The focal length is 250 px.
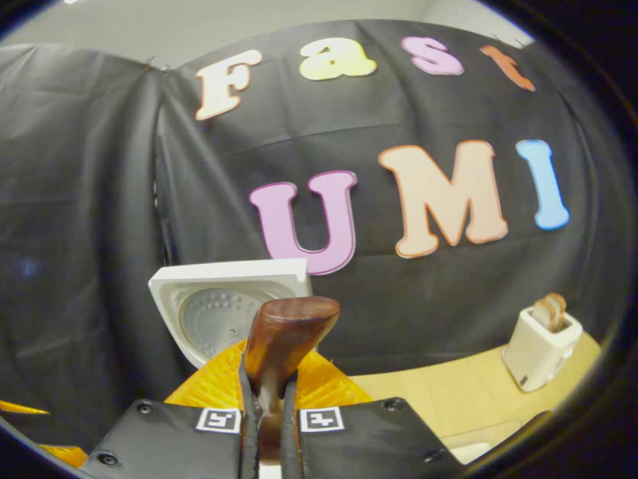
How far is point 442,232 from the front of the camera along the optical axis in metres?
0.58

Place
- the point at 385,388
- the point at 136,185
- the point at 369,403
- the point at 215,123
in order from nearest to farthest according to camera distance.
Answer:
1. the point at 369,403
2. the point at 385,388
3. the point at 136,185
4. the point at 215,123

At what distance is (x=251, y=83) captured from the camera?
0.64m

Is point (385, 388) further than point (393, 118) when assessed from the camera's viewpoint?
No

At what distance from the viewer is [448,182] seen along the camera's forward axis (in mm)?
563

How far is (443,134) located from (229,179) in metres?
0.65

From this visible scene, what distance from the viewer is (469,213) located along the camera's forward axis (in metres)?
0.56

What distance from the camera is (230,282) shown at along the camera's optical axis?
0.850ft

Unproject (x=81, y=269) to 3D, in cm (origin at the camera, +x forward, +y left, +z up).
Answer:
(42.9, 64.9, -9.7)

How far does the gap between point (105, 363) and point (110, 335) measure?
104 millimetres

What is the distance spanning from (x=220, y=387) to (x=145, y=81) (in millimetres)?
1124

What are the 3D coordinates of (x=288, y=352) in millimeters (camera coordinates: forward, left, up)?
(80, 9, -47)

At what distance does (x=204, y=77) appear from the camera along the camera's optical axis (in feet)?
2.19

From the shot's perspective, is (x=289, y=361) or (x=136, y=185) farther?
(x=136, y=185)

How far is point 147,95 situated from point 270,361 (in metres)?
1.07

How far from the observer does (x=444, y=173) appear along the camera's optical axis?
1.851 feet

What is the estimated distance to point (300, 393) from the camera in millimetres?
82

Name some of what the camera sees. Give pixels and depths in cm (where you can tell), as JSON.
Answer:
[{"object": "cooker lid", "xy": [222, 311], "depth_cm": 27.8}, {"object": "holder", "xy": [543, 339]}]
